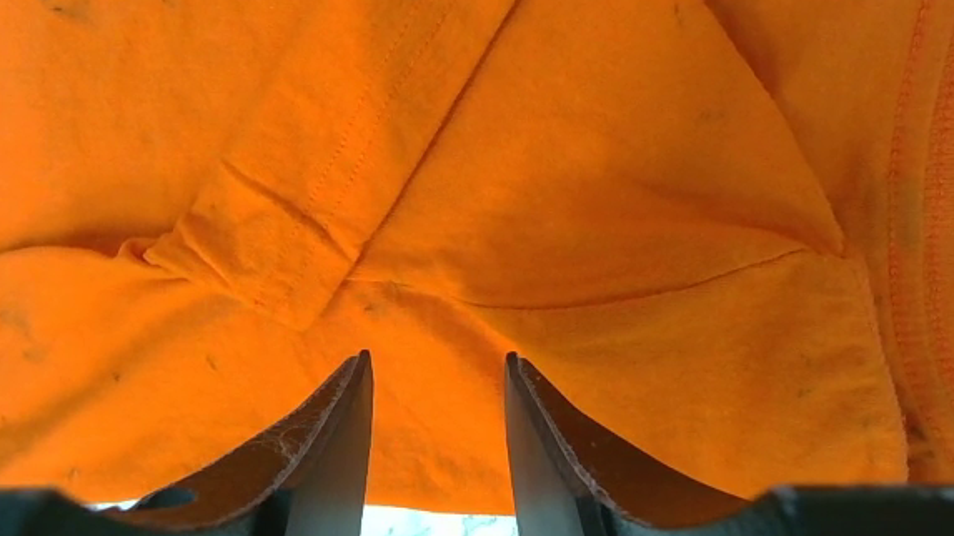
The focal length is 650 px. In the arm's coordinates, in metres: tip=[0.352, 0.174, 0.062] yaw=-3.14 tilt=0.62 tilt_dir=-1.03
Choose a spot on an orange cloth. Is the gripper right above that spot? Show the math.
Orange cloth: at (638, 135)
Spot straight below the gripper: (492, 304)
Error right in the image: about 0.037 m
Error up in the image: about 0.050 m
Image right, in the arm's axes = (cos(yaw), sin(yaw)) = (cos(-3.14), sin(-3.14)) = (-1.000, -0.002)
Image up, in the arm's axes = (-sin(yaw), cos(yaw)) = (0.002, -1.000)
Move = error right * image right + error up * image up = 0.037 * (-1.000, -0.002) + 0.050 * (0.002, -1.000) = (-0.037, -0.050) m
Goal = tip + move = (0.352, 0.174) + (-0.037, -0.050) = (0.315, 0.124) m
Distance to move = sqrt((-0.037)^2 + (-0.050)^2) = 0.062 m
Lined up (within 0.02 m)? 0.062 >= 0.02, so no
